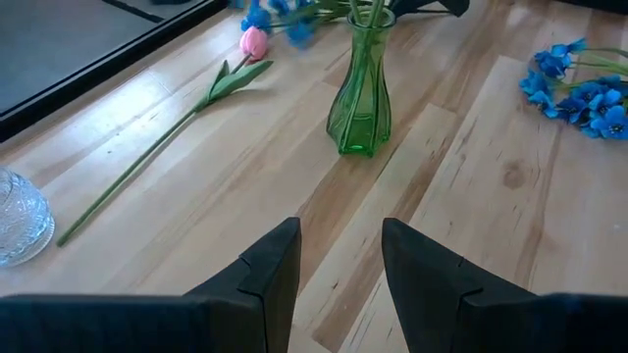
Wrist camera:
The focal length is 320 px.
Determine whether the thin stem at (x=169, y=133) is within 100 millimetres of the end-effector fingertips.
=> no
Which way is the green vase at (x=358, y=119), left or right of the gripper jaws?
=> right
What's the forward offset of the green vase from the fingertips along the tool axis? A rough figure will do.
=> 199 millimetres
